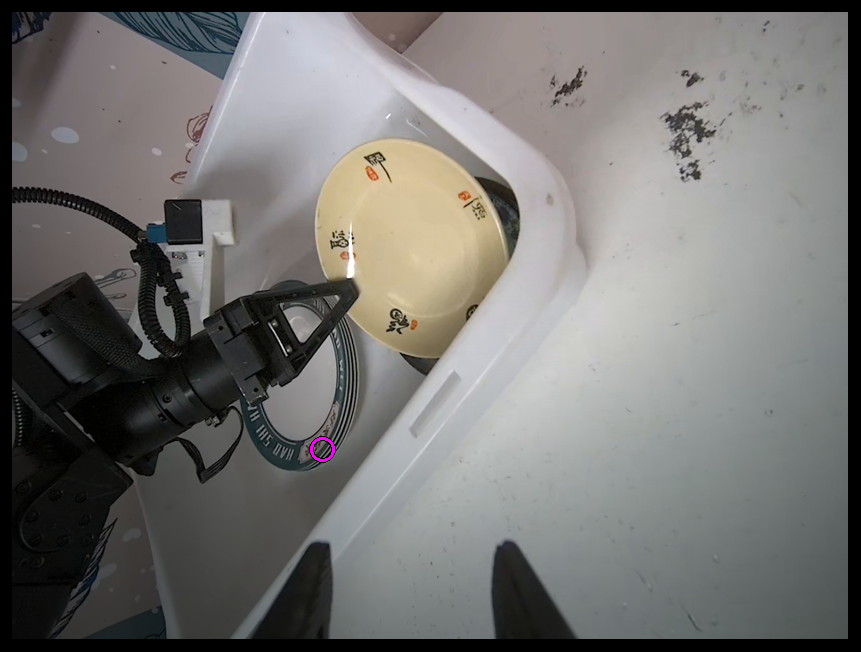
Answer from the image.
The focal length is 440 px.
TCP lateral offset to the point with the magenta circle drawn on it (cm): left: 8.0
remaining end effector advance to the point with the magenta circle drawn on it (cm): 25.5
